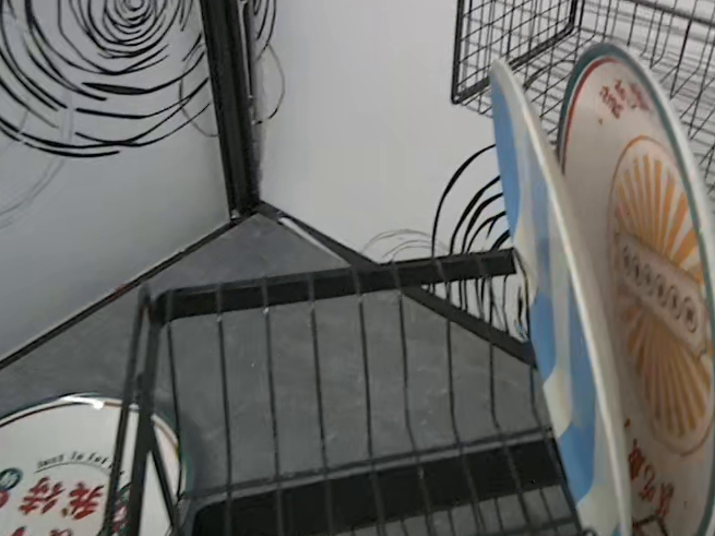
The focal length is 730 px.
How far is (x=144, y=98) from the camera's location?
0.791 meters

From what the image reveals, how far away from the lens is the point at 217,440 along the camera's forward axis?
644 mm

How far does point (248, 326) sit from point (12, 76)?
297 mm

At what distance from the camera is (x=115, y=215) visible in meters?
0.822

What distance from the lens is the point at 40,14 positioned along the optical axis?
26.79 inches

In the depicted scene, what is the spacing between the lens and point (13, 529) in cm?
59.1

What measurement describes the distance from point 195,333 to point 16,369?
0.492ft

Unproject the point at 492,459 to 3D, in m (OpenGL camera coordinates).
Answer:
(0.100, -0.126, -0.536)

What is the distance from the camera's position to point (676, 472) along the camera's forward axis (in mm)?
256

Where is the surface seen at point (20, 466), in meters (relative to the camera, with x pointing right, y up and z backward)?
(-0.252, -0.137, -0.630)

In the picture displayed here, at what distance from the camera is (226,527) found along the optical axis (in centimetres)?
52.2

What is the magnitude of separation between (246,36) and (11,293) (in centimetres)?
34.0

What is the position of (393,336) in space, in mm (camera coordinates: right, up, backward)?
(39, -59, -723)

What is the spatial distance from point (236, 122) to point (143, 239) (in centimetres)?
15.8

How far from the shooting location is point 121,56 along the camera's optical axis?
2.472 feet

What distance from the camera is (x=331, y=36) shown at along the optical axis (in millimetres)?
746
